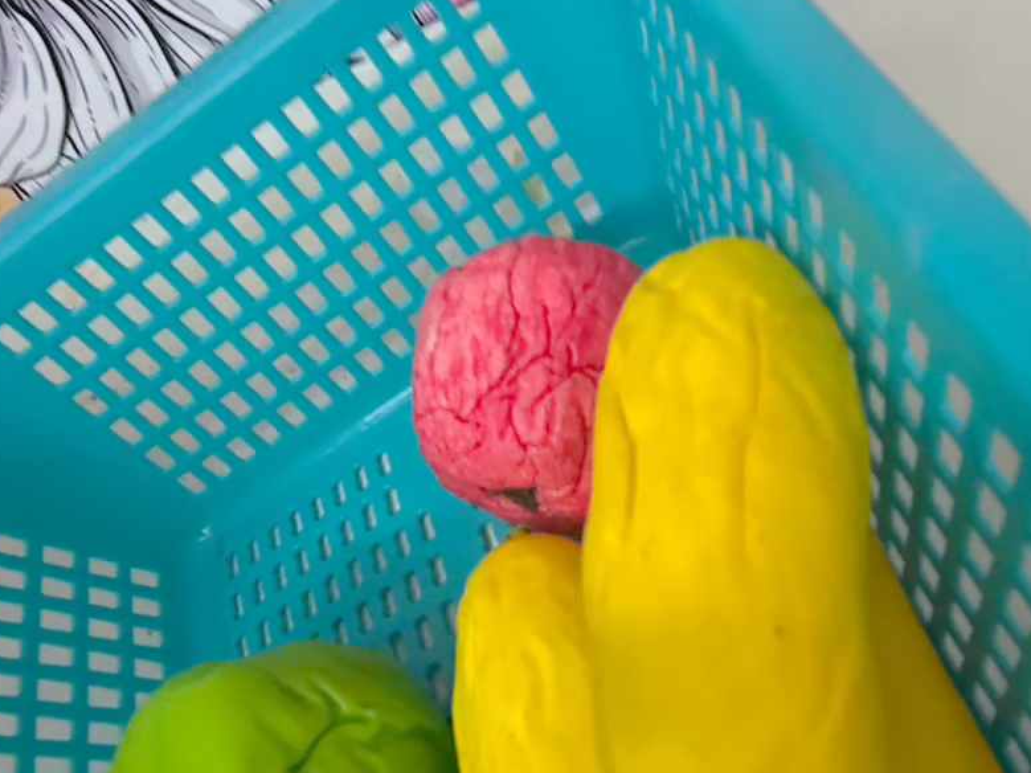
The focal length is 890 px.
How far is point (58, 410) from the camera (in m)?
0.275
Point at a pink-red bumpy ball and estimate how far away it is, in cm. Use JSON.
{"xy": [523, 306], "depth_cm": 21.0}
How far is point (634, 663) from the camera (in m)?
0.121
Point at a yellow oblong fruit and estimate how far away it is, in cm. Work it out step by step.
Location: (725, 555)
Endpoints: (589, 631), (863, 620)
Span in pixels = sqrt((863 - 589)^2 + (631 - 620)^2) = 274 px
Real span ≈ 3.8 cm
Distance = focal length * real span / span in pixels = 890 * 3.8 / 274 = 12.3 cm
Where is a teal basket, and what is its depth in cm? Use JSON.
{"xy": [117, 483], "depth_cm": 29.2}
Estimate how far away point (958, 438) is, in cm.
13.1
